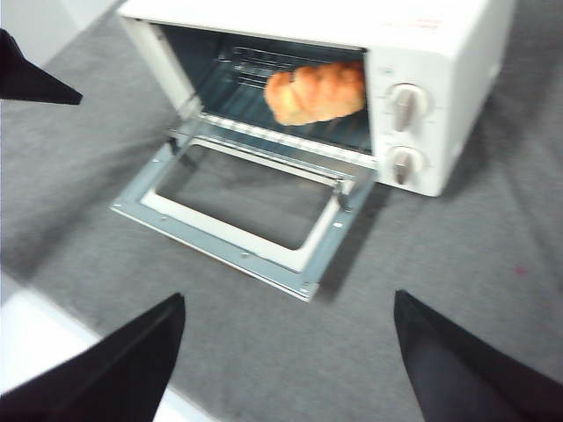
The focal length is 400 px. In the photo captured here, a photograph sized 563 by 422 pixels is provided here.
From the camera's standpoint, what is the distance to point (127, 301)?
1.542 feet

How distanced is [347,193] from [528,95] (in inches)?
10.36

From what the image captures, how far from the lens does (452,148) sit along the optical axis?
1.245 feet

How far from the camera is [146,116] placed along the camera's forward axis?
653mm

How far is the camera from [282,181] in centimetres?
51.4

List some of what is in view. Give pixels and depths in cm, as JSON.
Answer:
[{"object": "oven", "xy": [439, 54], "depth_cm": 27.8}, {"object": "bread", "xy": [315, 91], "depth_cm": 40.2}]

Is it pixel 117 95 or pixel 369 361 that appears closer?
pixel 369 361

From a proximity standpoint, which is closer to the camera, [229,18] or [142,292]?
[229,18]

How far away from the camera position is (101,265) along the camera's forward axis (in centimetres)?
50.8

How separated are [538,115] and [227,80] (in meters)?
0.40

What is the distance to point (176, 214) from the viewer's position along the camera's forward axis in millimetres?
499

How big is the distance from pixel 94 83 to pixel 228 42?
336mm

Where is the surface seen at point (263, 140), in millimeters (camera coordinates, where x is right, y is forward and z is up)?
(-32, 512, 90)

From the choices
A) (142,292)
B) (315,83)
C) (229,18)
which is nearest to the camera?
(229,18)

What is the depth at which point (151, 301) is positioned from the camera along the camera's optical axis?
46.2 centimetres

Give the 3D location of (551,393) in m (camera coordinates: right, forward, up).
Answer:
(0.046, 0.070, -0.032)

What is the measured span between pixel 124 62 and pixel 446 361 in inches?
32.17

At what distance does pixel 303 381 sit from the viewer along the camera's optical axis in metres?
0.37
